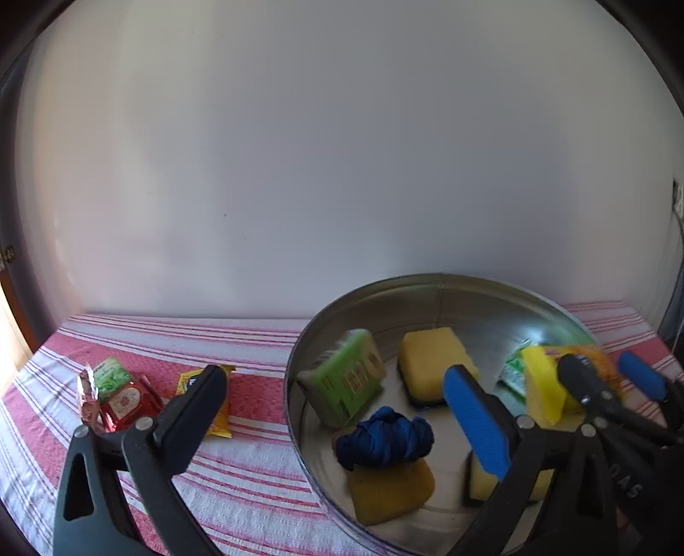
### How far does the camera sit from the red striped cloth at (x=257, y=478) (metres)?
0.148

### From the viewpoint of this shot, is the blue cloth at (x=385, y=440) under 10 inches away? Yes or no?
yes

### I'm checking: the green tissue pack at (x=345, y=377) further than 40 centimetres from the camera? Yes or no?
no

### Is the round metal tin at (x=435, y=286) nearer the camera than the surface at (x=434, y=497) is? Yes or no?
no

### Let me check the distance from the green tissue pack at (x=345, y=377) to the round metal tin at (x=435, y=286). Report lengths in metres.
0.153

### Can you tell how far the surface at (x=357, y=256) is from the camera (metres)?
0.291

